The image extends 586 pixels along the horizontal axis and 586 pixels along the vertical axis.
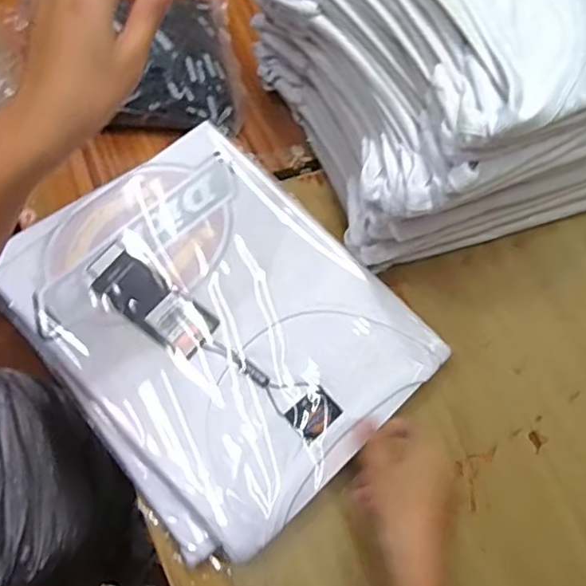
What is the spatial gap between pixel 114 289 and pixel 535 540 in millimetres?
425

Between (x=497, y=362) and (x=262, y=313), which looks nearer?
(x=262, y=313)

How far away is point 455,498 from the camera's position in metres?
0.500

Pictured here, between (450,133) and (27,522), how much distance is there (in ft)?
2.534

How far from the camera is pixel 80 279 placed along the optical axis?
0.485m

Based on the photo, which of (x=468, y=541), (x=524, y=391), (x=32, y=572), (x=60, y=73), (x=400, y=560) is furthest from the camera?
(x=32, y=572)

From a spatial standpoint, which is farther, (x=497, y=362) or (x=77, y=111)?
(x=497, y=362)

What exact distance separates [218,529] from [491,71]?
0.366 m

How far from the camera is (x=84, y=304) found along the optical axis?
1.560 feet

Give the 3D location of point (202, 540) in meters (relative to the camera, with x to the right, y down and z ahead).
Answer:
(-0.069, 0.190, 0.421)

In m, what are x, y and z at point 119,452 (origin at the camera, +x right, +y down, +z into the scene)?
(-0.141, 0.130, 0.443)

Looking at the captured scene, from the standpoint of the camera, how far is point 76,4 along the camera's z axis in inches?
11.10

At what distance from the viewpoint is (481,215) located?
0.542m

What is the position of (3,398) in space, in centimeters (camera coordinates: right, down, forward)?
(-43.6, 15.8, 81.2)

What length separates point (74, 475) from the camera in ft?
3.310

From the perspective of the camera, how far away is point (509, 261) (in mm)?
607

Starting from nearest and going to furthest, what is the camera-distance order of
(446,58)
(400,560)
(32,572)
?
(400,560)
(446,58)
(32,572)

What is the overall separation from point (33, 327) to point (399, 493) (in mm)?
319

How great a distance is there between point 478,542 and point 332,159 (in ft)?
1.229

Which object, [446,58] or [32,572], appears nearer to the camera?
[446,58]

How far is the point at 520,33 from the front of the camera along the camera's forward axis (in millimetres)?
403

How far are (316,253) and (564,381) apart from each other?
0.878 ft

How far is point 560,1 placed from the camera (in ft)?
1.444
